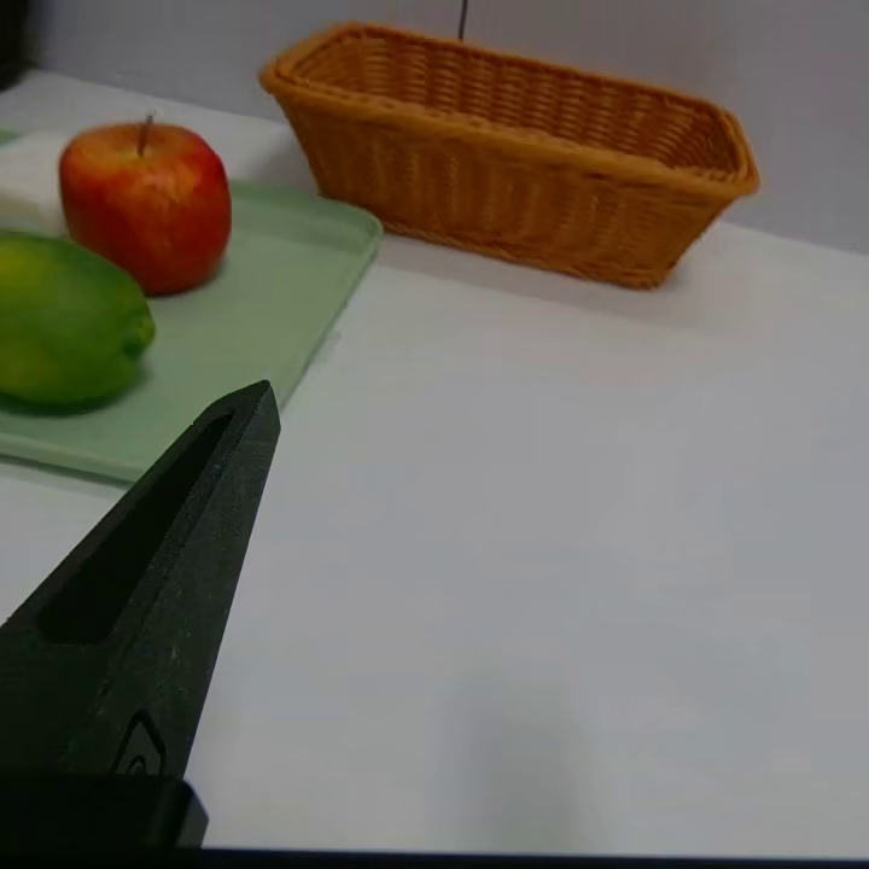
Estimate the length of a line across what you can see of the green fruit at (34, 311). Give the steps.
Real span ≈ 6.1 cm
Edges: (5, 394), (60, 240)
Span in the image = sqrt((60 - 5)^2 + (394 - 240)^2) = 164 px
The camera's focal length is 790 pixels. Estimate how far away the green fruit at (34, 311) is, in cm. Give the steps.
Distance = focal length * real span / span in the image = 790 * 6.1 / 164 = 29.4 cm
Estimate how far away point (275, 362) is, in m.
0.364
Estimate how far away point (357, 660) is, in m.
0.250
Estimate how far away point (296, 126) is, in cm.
44.7
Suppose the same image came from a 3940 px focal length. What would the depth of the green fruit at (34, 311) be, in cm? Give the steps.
Distance = focal length * real span / span in the image = 3940 * 6.1 / 164 = 146.5 cm
